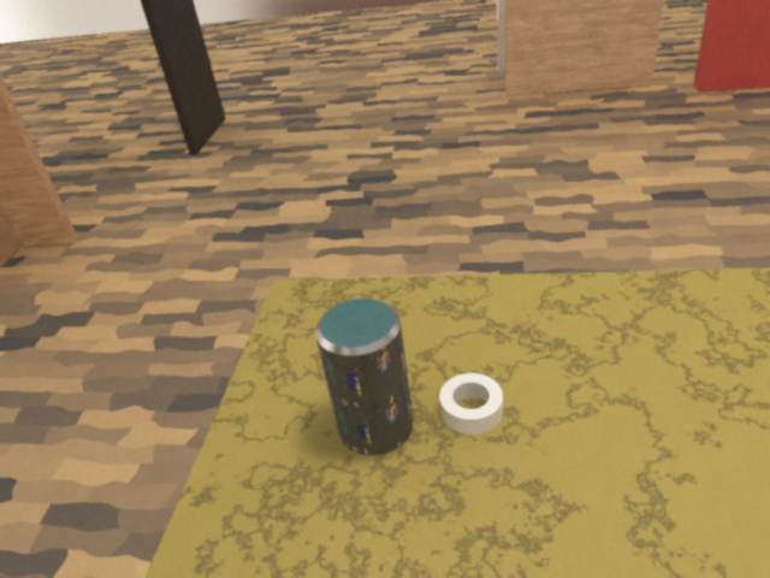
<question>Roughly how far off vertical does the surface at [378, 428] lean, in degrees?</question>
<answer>0°</answer>
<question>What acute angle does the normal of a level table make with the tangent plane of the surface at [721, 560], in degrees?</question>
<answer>90°</answer>
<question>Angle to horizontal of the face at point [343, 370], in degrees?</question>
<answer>90°</answer>
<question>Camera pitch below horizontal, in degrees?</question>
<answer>36°</answer>
